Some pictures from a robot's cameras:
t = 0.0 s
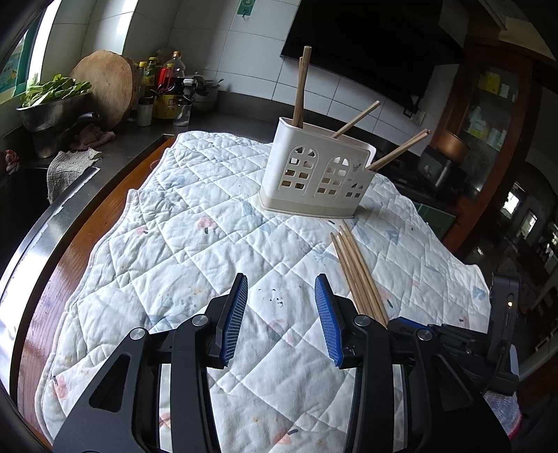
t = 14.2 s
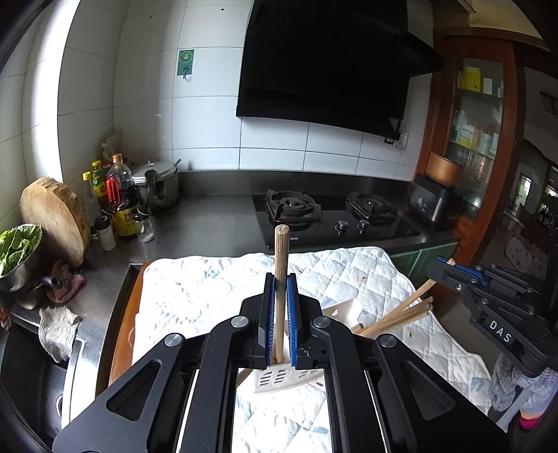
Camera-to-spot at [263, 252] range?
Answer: 67.5 centimetres from the camera.
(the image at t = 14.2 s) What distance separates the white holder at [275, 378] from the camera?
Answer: Close to 25.0 centimetres.
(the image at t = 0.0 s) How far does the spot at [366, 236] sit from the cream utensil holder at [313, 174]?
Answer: About 15.8 centimetres, straight-line.
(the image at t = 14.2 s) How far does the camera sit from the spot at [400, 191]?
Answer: I'd estimate 131.0 centimetres.
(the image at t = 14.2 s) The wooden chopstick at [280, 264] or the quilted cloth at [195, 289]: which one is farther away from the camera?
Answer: The quilted cloth is farther.
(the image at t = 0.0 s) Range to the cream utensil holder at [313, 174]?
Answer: Somewhere near 32.8 centimetres.
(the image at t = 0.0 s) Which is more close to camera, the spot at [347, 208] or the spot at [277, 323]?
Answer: The spot at [277, 323] is closest.
